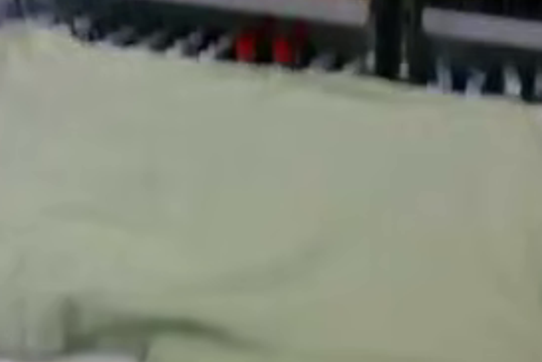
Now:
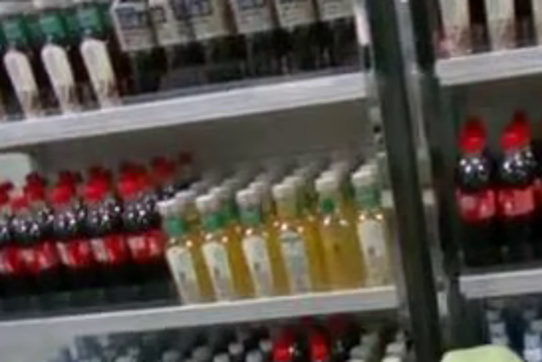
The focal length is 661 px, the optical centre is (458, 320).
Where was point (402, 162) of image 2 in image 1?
out of view
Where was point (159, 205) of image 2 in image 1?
out of view
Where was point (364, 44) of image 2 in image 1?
out of view
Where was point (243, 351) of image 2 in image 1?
[203, 40]
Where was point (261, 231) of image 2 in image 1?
out of view
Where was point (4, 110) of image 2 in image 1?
out of view
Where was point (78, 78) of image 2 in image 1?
out of view
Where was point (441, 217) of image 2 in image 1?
out of view
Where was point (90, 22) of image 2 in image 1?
out of view
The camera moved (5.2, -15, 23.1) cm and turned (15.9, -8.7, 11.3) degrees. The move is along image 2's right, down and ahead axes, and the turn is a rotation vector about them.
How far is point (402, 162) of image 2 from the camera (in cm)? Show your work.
Match in image 1: out of view, so can't triangulate
Depth: about 100.9 cm
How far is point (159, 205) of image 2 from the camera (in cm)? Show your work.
Match in image 1: out of view, so can't triangulate
Depth: about 118.4 cm
